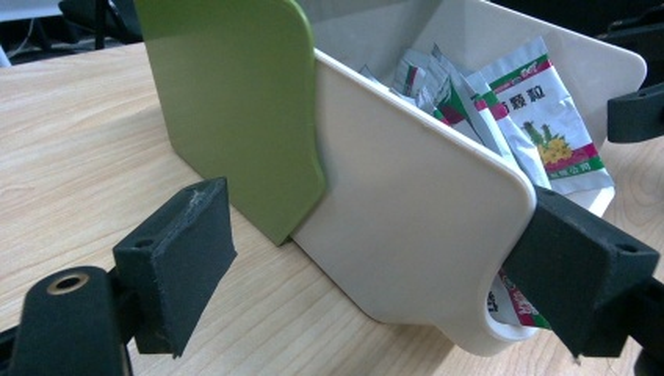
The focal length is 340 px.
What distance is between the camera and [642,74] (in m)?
0.153

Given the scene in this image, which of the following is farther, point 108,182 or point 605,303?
point 108,182

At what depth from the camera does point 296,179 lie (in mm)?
145

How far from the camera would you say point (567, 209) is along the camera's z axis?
0.070 metres

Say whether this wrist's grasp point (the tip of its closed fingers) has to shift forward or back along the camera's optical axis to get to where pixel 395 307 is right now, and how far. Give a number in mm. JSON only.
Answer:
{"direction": "forward", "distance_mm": 25}

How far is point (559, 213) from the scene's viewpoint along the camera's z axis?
6.8cm

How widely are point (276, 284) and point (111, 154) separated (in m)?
0.159

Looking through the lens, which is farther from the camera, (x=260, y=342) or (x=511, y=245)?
(x=260, y=342)

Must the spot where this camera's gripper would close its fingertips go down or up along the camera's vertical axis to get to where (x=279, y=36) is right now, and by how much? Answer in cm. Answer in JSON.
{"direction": "up", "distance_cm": 5.8}

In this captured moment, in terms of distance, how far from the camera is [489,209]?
0.078 meters

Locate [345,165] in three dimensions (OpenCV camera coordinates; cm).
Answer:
(0.4, -0.7, 11.0)

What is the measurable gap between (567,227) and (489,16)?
0.548 ft

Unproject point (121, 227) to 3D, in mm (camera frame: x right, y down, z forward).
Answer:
(-120, 23, 193)

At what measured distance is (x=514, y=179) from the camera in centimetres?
7.2

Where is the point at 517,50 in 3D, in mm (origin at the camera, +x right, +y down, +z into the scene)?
(94, -70, 171)

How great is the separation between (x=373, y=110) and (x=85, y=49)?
202.5cm

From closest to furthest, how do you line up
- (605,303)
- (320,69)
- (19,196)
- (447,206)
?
(605,303)
(447,206)
(320,69)
(19,196)

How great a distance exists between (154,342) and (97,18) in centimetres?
102.1

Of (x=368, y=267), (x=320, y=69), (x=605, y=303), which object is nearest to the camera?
(x=605, y=303)

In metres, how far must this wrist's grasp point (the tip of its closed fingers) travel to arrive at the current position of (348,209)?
0.012

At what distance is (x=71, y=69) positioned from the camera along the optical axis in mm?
321

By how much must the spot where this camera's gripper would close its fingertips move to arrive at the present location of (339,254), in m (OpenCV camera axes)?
(-0.006, 0.023, 0.044)

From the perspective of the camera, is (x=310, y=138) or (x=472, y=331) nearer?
(x=472, y=331)

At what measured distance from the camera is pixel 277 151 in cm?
14.6

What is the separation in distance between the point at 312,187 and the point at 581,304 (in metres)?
0.097

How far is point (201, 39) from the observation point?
15.1 cm

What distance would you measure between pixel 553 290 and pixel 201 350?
0.140 meters
